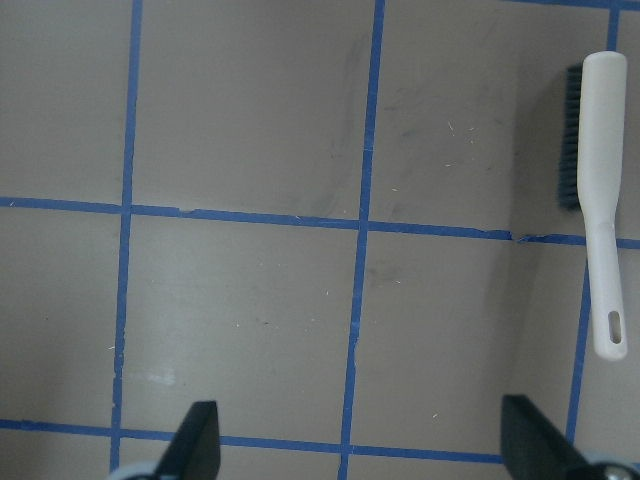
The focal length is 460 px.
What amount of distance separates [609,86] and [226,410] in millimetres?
486

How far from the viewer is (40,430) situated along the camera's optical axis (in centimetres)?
49.6

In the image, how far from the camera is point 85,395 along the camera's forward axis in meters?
0.49

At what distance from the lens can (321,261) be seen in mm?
479

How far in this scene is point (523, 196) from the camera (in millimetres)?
473

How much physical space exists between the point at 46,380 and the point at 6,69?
1.064ft

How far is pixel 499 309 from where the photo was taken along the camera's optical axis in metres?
0.48

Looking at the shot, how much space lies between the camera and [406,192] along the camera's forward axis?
1.553 ft

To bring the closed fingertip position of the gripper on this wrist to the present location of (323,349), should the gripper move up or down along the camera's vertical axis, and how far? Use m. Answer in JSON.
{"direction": "down", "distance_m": 0.055}

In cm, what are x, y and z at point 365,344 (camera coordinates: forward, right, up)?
(48.5, 4.6, -10.7)

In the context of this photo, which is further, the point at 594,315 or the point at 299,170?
the point at 299,170

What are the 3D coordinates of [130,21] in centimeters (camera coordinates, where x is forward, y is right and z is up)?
(46.2, -19.1, 22.0)

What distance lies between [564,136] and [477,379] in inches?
10.42

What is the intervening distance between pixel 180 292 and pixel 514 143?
1.228ft

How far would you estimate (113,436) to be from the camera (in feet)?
1.62

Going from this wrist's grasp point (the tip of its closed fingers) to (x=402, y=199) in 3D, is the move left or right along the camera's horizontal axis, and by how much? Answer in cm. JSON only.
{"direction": "right", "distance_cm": 7.1}

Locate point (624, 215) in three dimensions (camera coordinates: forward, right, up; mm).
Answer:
(473, 310, 27)

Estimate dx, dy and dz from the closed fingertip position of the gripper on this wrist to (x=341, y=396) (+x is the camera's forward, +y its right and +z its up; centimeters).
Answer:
(32.9, 0.9, -10.5)

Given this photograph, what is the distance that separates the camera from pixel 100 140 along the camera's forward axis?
47.2 centimetres

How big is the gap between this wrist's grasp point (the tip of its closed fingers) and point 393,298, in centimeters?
32.7

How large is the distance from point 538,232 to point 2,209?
553mm

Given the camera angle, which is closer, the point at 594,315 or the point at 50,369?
the point at 594,315

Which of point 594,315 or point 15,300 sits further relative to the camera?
point 15,300

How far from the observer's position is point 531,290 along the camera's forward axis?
47.9 centimetres

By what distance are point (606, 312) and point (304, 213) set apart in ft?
0.95
